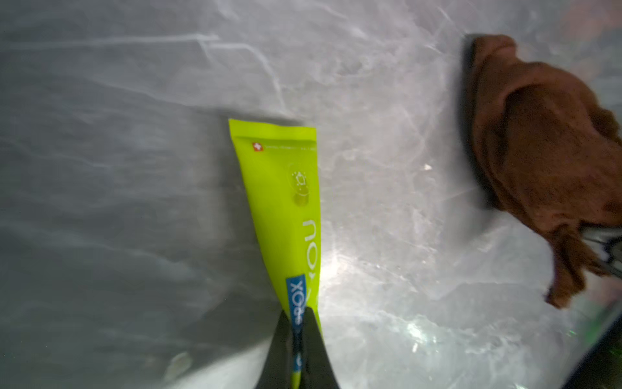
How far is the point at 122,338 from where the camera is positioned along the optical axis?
90mm

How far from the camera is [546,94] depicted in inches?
4.93

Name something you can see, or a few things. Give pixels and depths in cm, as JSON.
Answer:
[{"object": "lime-green toothpaste tube", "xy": [282, 189], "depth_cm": 9.2}]

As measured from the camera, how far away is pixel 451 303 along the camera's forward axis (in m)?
0.160

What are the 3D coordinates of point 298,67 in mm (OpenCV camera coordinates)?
(-2, -63, 115)

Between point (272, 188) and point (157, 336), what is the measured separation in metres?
0.079

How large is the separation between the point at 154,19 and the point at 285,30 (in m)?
0.058

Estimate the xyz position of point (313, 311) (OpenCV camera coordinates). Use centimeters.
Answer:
(0.4, 4.4, 8.8)

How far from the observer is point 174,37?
95mm

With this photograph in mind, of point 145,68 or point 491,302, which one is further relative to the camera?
point 491,302

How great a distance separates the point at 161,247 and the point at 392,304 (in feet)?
0.446

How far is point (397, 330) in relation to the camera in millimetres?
142

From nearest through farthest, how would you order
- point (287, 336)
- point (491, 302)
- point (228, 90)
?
1. point (287, 336)
2. point (228, 90)
3. point (491, 302)

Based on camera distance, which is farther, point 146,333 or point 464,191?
point 464,191

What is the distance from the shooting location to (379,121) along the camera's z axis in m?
0.134

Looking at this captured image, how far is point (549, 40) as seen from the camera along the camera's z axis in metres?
0.201

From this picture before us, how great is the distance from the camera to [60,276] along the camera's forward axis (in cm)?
8.3

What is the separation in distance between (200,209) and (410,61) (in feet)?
0.503
